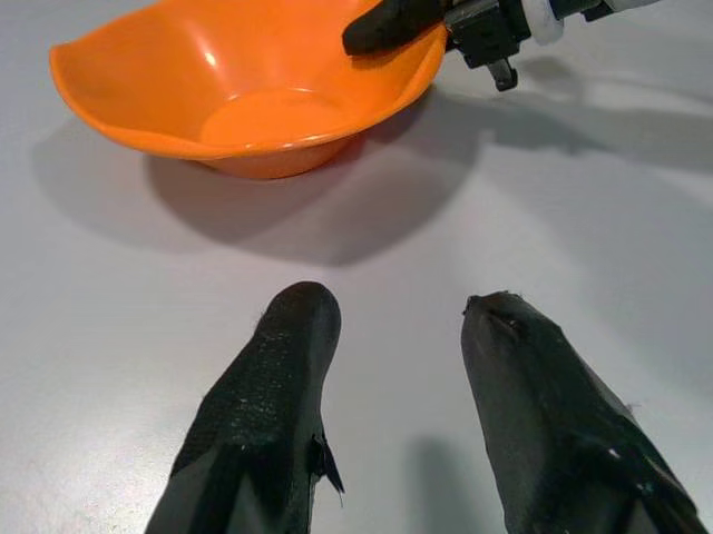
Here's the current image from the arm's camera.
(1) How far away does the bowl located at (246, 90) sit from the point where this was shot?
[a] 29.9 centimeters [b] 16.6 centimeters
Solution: a
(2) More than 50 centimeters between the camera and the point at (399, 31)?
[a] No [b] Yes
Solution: a
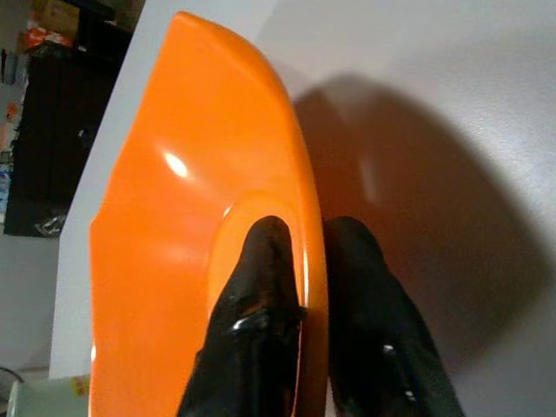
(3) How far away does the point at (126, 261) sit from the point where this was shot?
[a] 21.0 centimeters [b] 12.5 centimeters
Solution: a
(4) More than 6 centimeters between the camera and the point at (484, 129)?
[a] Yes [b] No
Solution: a
